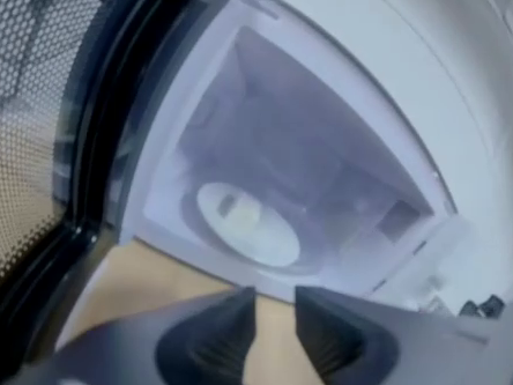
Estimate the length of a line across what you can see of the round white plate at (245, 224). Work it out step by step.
Real span ≈ 14.4 cm
Edge pixels: (197, 194), (298, 257)
Apparent span = √((298 - 197)² + (257 - 194)²) = 119 px
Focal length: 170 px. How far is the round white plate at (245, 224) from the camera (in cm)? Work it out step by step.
Distance from the camera = focal length × real span / apparent span = 170 × 14.4 / 119 = 20.6 cm
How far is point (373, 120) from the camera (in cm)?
12.6
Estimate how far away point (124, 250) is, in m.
0.14
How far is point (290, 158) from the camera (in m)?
0.40
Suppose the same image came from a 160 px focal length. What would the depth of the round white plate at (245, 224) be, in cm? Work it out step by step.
Distance from the camera = focal length × real span / apparent span = 160 × 14.4 / 119 = 19.4 cm
